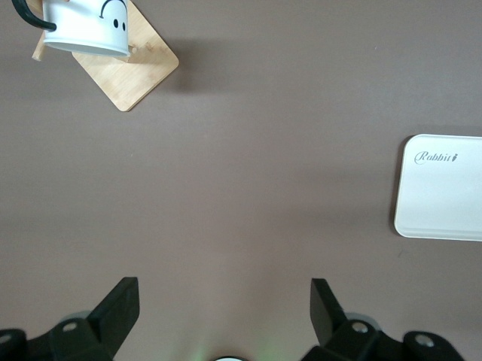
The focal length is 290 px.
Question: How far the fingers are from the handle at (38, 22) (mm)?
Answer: approximately 333 mm

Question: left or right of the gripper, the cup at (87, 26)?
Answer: left

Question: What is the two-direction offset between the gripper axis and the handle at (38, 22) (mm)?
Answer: left 202 mm, then up 216 mm

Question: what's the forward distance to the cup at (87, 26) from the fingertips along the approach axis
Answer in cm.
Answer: approximately 16.9 cm

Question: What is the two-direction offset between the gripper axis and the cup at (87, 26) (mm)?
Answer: left 159 mm, then up 219 mm

